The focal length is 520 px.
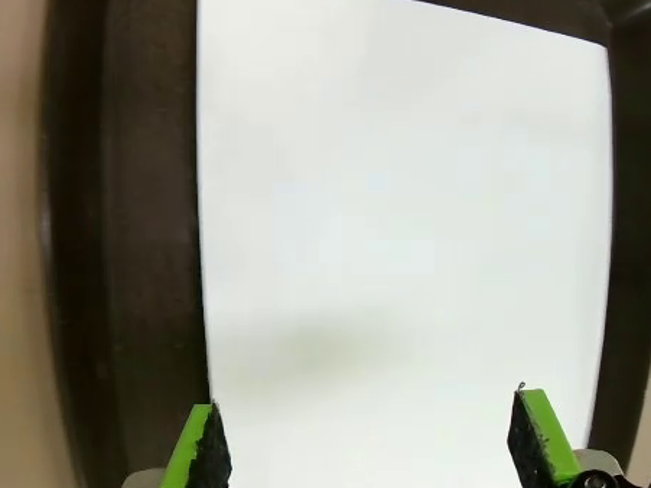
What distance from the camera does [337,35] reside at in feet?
0.64

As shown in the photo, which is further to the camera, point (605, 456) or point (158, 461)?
point (158, 461)

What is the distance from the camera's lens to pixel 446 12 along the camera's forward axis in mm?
210

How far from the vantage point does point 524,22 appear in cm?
22.3

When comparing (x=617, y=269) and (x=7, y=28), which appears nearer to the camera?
(x=7, y=28)

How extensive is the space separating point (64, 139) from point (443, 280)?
163 mm

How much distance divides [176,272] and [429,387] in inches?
4.88

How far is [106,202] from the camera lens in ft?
0.58

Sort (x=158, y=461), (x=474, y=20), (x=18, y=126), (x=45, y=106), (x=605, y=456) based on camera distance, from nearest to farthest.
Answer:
(x=605, y=456)
(x=45, y=106)
(x=18, y=126)
(x=158, y=461)
(x=474, y=20)

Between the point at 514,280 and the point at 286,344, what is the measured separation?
0.371 feet

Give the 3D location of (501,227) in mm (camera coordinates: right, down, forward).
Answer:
(81, -8, 232)

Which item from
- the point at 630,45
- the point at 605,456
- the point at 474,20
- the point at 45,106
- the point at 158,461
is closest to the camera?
the point at 605,456

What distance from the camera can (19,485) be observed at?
17.9cm

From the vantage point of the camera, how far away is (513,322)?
0.24 metres

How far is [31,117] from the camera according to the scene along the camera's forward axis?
0.17m

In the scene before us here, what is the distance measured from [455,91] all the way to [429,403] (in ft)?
0.47

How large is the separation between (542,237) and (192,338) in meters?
0.17

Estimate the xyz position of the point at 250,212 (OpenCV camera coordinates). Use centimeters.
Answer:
(-2.8, -1.2, 19.5)

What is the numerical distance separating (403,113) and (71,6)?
5.35 inches

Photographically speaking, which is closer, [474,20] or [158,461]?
[158,461]

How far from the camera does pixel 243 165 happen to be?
0.19 m

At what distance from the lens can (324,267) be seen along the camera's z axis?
20.7 cm

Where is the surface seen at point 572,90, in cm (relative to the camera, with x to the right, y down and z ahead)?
(12.5, -7.8, 23.6)
